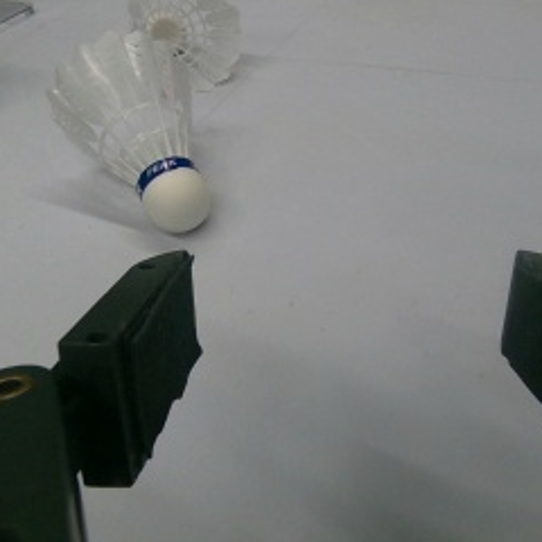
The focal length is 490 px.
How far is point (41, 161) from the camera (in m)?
0.245
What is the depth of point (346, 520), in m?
0.118
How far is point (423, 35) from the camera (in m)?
0.302
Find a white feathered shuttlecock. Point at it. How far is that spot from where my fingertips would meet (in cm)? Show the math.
Where the fingertips would meet: at (349, 299), depth ≈ 11.2 cm
White feathered shuttlecock: at (120, 95), depth ≈ 19.1 cm
Forward = object depth - fingertip depth = 19.1 - 11.2 = 7.9 cm
Right of the fingertips ≈ -8.3 cm
Down from the fingertips ≈ -7.5 cm
Total distance = √(forward² + right² + down²) = √(7.9² + (-8.3)² + (-7.5)²) = 13.7 cm
